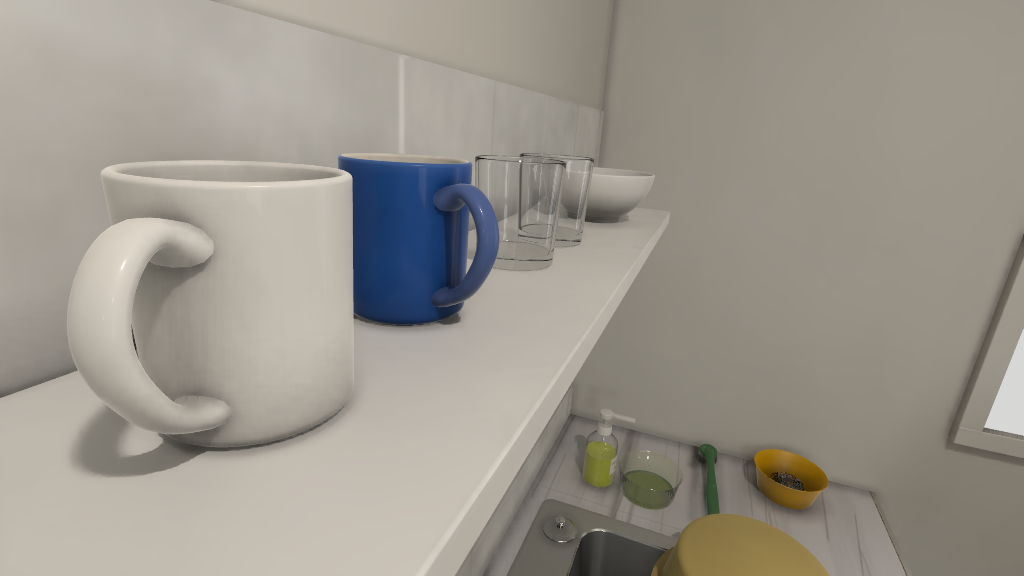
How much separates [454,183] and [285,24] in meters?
0.147

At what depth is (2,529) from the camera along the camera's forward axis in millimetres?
142

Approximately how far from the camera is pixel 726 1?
40.20 inches

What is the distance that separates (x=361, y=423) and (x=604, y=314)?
0.207 metres

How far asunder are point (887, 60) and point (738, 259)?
45.7 cm

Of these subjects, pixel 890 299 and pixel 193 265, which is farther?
pixel 890 299

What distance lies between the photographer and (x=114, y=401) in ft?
0.441

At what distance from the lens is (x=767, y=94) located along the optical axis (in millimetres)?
1037

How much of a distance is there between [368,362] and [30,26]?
0.622 ft

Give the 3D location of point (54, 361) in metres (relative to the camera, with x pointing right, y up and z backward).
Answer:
(-0.202, -0.032, -0.222)

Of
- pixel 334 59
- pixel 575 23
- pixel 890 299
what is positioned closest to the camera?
pixel 334 59

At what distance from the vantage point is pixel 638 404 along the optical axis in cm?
132.1

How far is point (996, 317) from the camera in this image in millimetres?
980

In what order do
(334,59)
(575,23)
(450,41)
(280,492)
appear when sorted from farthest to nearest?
(575,23) > (450,41) > (334,59) > (280,492)

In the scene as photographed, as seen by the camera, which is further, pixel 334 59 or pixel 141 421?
pixel 334 59

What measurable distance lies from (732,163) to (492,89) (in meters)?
0.713

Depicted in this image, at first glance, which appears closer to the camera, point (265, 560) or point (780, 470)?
point (265, 560)

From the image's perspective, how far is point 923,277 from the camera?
40.16 inches

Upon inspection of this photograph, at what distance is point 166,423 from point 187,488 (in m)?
0.029

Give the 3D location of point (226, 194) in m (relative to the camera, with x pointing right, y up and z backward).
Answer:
(-0.086, 0.028, -0.152)

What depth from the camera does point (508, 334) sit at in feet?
0.982

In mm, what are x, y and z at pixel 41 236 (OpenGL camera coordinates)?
(-197, 22, -210)

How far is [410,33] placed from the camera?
433mm
